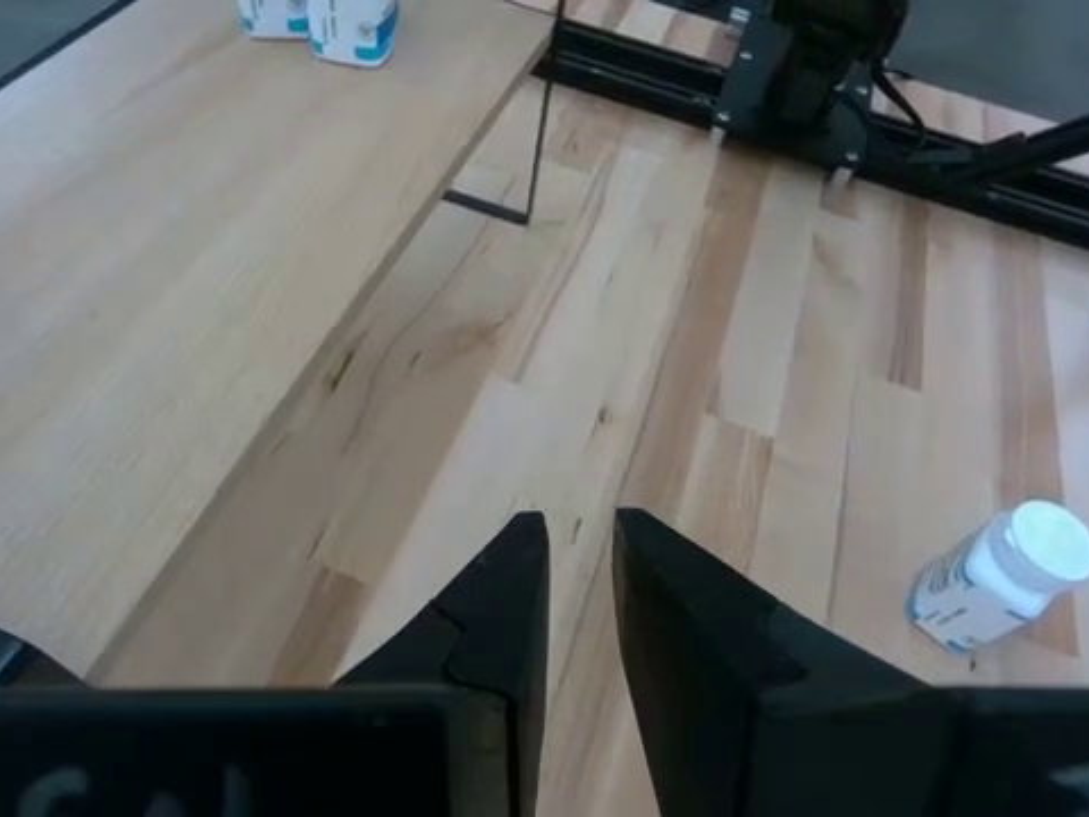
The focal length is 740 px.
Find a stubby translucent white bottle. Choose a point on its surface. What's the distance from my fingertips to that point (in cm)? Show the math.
Where the fingertips would meet: pixel (578, 544), depth ≈ 11.0 cm
Stubby translucent white bottle: pixel (985, 588), depth ≈ 33.9 cm
Ahead = object depth - fingertip depth = 33.9 - 11.0 = 22.9 cm
Right of the fingertips ≈ 21.1 cm
Down from the fingertips ≈ 6.1 cm
Total distance = √(ahead² + right² + down²) = √(22.9² + 21.1² + 6.1²) = 31.7 cm
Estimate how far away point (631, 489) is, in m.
0.414
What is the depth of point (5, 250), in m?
0.271
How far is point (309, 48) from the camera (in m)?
0.366
